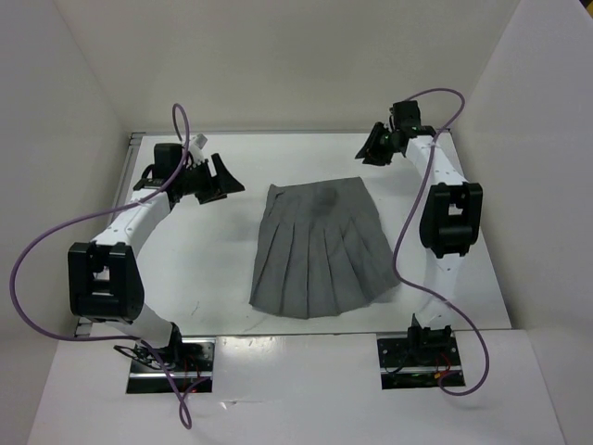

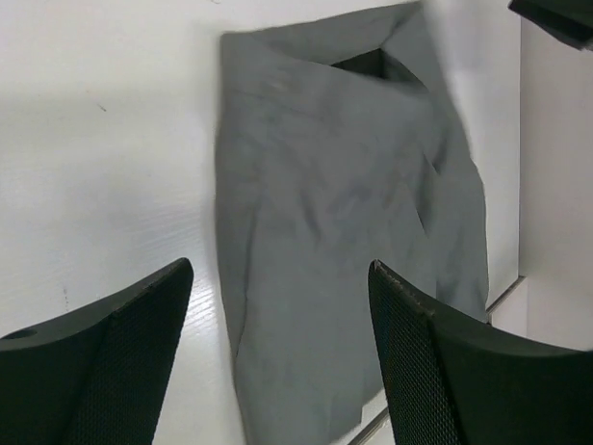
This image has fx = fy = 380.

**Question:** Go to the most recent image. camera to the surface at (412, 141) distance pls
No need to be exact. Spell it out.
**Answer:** Forty-eight centimetres

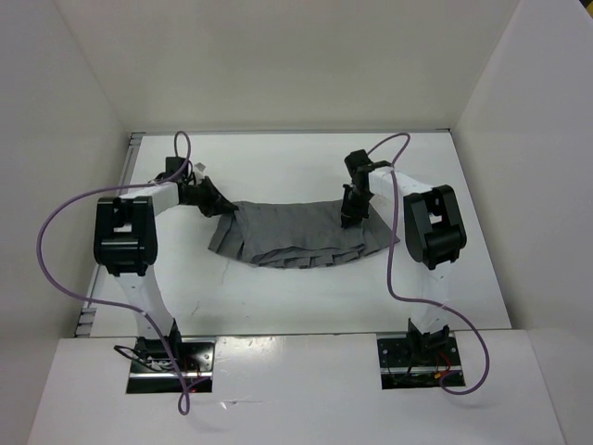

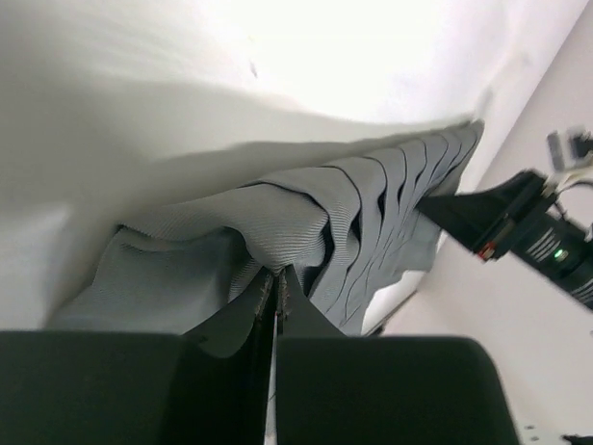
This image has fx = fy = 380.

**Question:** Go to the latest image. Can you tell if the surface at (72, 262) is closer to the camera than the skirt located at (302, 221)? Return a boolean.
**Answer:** True

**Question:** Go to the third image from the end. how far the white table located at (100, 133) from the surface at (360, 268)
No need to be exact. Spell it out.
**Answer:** Twenty-nine centimetres

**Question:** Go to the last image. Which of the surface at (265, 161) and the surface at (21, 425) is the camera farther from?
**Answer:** The surface at (265, 161)

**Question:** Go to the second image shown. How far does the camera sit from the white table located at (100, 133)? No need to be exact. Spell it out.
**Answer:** Twenty-four centimetres

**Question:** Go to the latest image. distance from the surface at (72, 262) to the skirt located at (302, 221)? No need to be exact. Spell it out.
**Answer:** Nine centimetres

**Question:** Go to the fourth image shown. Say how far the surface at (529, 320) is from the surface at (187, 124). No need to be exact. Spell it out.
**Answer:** Eighty-seven centimetres

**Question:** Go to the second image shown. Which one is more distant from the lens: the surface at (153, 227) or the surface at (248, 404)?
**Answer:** The surface at (248, 404)

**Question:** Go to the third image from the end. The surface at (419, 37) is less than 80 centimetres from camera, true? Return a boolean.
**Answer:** True

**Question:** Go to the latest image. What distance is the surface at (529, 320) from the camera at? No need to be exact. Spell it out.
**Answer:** Seventy-eight centimetres

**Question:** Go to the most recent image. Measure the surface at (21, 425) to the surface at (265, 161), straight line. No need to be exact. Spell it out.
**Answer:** Sixteen centimetres

